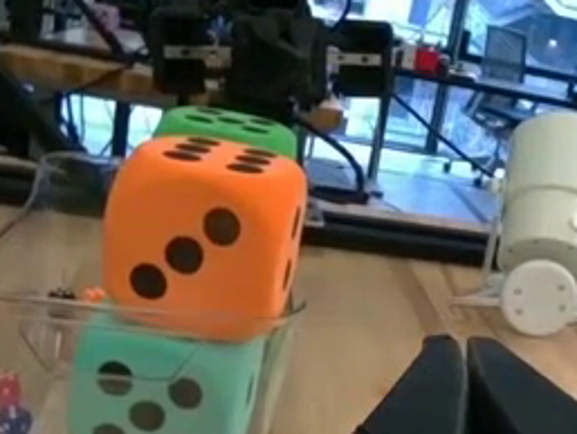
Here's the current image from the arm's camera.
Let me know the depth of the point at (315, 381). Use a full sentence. The estimated depth of the point at (315, 381) from the camera is 19.5 in.
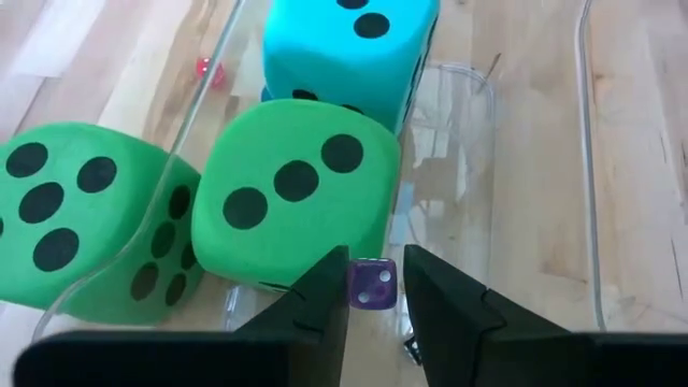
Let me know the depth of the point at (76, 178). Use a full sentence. The estimated depth of the point at (76, 178) from the camera is 5.6 in.
